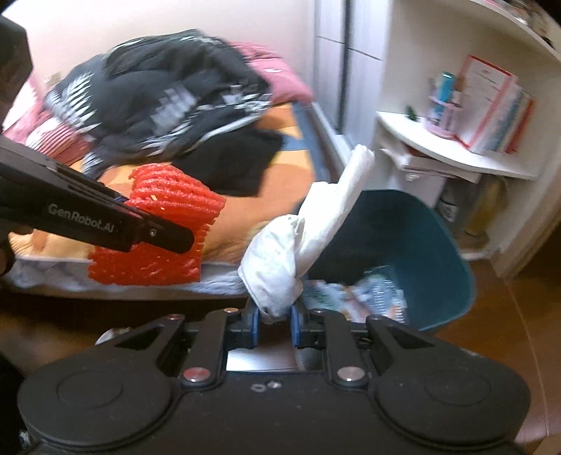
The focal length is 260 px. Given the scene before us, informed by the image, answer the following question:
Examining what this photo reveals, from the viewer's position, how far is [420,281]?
1.236 feet

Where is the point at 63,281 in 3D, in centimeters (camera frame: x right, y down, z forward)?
(-50.4, 10.2, 46.5)

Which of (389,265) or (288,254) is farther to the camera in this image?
(389,265)

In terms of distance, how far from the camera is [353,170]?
14.4cm

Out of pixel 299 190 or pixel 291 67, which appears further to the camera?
pixel 291 67

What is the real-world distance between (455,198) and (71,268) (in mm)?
1090

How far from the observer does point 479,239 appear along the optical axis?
77.2cm

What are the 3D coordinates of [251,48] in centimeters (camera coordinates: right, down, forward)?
(-12.2, -99.6, 109.6)

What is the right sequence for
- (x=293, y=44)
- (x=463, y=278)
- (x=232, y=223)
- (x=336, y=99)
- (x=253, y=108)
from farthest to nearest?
(x=293, y=44)
(x=336, y=99)
(x=253, y=108)
(x=232, y=223)
(x=463, y=278)

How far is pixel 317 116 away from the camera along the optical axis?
1.407 meters

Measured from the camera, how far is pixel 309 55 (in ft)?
4.526

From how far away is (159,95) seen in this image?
0.513m

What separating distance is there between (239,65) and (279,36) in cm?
115.3

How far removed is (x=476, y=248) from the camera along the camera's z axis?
2.584 ft

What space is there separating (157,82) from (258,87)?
9.84 inches

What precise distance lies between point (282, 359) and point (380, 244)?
390 millimetres

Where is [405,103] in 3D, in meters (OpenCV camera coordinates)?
(0.384, -0.398, 0.625)

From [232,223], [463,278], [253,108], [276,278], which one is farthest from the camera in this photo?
[253,108]

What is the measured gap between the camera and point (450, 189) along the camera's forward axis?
2.346ft

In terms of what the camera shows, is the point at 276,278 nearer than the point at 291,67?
Yes

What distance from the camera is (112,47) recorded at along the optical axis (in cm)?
113.0

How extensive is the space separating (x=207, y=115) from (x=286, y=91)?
31.8 cm

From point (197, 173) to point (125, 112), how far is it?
0.311 m
